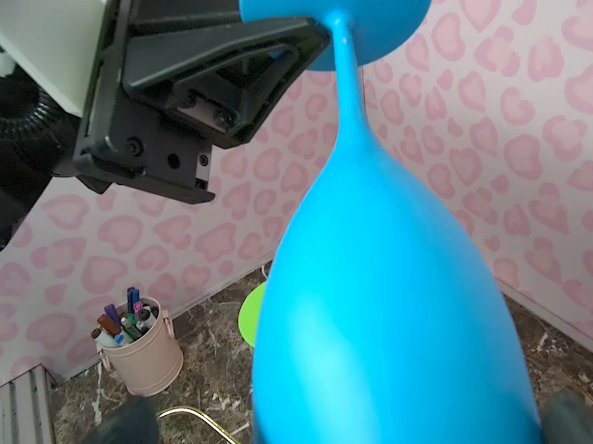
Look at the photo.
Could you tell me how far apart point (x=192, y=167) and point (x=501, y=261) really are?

69.0 cm

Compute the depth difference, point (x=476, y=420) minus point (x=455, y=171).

-65.7 cm

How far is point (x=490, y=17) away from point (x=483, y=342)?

61.0 cm

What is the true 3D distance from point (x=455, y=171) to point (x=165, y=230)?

56.9 cm

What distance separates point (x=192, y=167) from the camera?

20.3 cm

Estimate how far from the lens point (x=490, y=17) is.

54.7 cm

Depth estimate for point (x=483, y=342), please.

8.6 cm

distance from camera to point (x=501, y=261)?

72.8 cm

